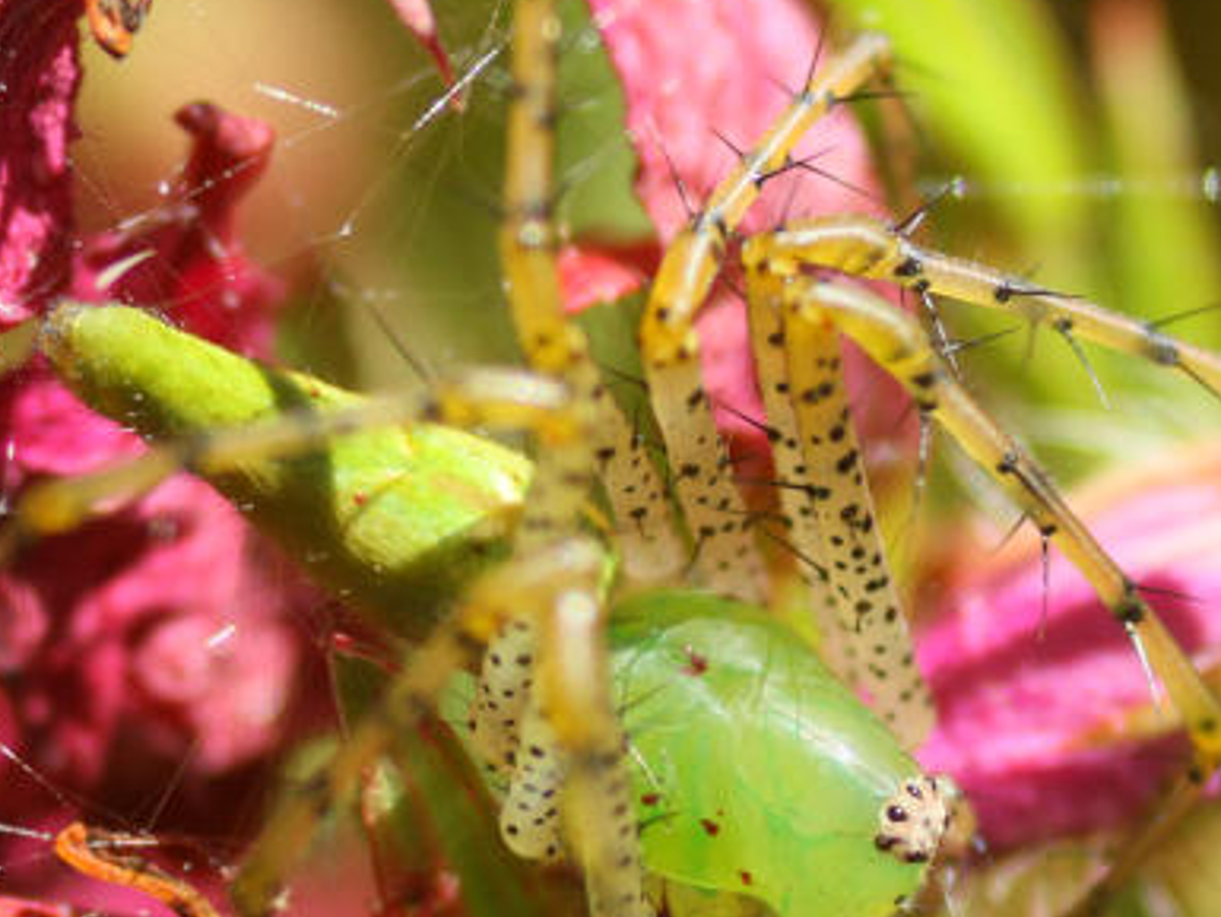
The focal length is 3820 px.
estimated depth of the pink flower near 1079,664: 6.9 cm
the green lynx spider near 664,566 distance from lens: 6.8 cm
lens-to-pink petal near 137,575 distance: 6.6 cm
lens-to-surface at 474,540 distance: 6.3 cm
